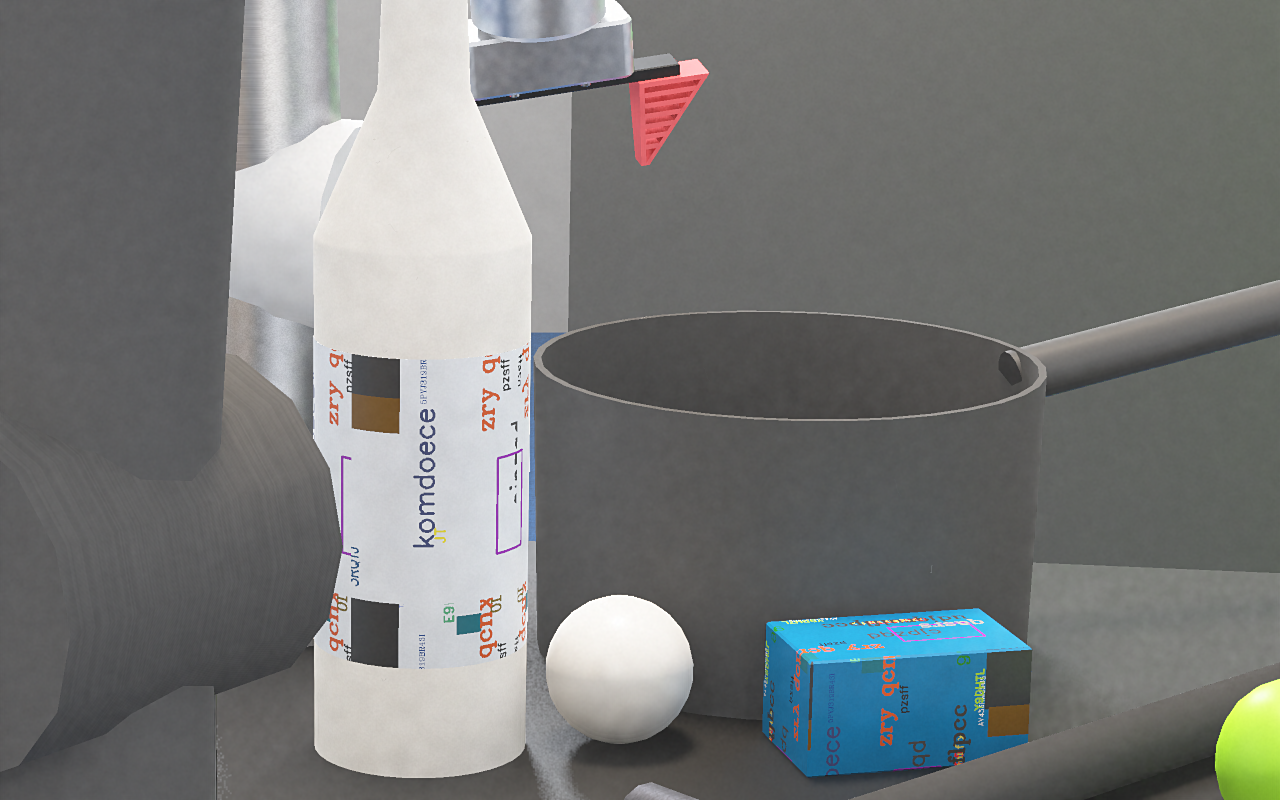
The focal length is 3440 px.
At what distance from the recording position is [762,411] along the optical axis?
144.6 cm

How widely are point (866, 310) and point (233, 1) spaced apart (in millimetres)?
2246

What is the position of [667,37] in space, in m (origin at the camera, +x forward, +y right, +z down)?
(3.078, 0.025, -0.324)

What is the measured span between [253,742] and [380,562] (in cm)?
9.7

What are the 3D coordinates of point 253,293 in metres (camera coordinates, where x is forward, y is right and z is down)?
(1.332, -0.149, -0.041)

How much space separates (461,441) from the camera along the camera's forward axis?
1.181 m

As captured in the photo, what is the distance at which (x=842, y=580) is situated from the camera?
4.143 ft

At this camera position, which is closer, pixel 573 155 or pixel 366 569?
pixel 366 569

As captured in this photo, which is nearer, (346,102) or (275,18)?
(275,18)

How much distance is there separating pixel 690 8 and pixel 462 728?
6.317ft

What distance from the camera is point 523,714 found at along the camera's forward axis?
1.233 m

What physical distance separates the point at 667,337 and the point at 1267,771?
0.386 meters

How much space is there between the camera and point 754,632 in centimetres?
126.8

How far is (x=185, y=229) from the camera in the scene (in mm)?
895

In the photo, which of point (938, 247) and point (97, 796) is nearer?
point (97, 796)

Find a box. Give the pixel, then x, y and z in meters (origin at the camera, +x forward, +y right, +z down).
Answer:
(894, 691), at (1.215, 0.090, 0.103)

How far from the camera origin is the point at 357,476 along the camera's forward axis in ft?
3.893

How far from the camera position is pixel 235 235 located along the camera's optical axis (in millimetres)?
1321
